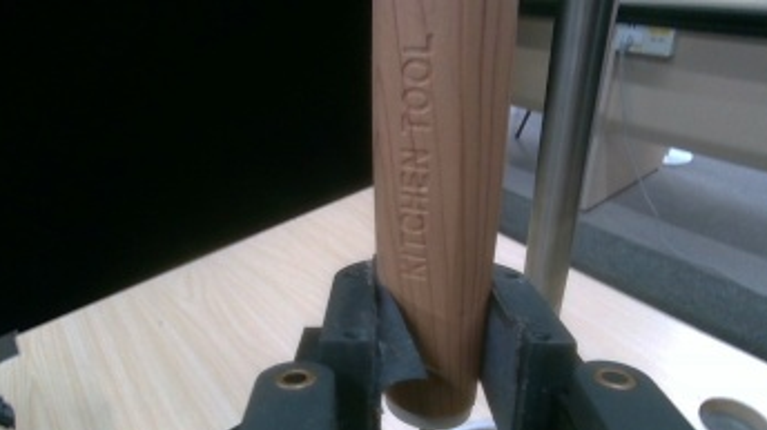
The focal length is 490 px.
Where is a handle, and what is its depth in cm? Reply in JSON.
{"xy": [444, 38], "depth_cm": 6.8}
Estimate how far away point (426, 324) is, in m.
0.087
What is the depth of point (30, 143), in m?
0.789
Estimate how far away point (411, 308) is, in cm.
8.7
